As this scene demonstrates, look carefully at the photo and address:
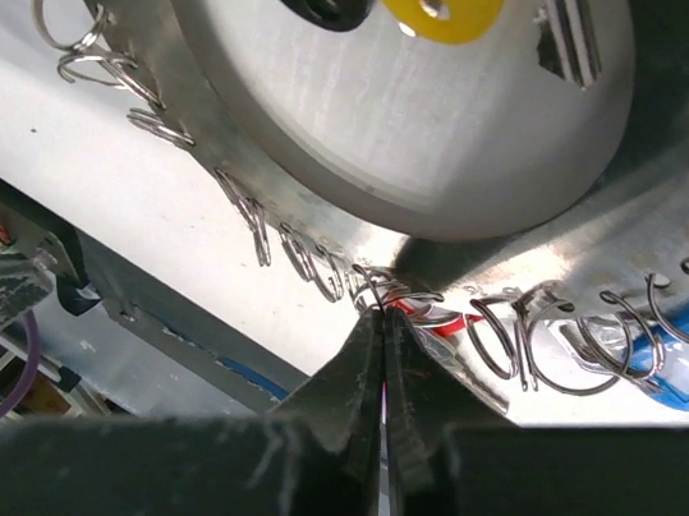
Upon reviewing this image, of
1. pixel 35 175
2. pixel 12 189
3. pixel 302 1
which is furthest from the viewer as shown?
pixel 12 189

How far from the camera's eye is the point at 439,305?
5.66 inches

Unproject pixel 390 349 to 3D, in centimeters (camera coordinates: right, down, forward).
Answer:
(0.9, 1.8, 10.9)

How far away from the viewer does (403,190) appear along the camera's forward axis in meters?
0.123

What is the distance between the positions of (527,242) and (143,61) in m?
0.098

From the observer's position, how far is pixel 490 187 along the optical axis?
0.107m

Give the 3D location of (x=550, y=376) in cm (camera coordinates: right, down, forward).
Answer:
(5.7, 3.3, 14.8)

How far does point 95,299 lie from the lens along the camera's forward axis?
350 millimetres

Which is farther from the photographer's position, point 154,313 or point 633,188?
point 154,313

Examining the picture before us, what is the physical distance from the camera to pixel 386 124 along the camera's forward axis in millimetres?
111

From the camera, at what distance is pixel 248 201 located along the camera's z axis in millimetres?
158

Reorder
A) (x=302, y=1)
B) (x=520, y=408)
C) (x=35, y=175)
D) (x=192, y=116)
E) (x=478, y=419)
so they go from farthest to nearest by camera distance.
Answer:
(x=35, y=175) > (x=520, y=408) > (x=192, y=116) > (x=302, y=1) > (x=478, y=419)

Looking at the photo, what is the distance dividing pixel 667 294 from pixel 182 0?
0.112 m

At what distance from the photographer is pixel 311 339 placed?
22.2cm

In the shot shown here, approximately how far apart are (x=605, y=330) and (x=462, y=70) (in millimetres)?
66

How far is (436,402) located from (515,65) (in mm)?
54

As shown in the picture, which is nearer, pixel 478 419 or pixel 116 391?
pixel 478 419

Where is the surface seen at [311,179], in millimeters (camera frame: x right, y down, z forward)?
(-8, -19, 134)

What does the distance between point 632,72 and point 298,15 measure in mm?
58

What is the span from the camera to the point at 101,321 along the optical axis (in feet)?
1.314

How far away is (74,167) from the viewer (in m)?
0.216

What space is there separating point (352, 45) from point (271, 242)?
8.7 centimetres

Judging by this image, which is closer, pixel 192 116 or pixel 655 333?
pixel 655 333
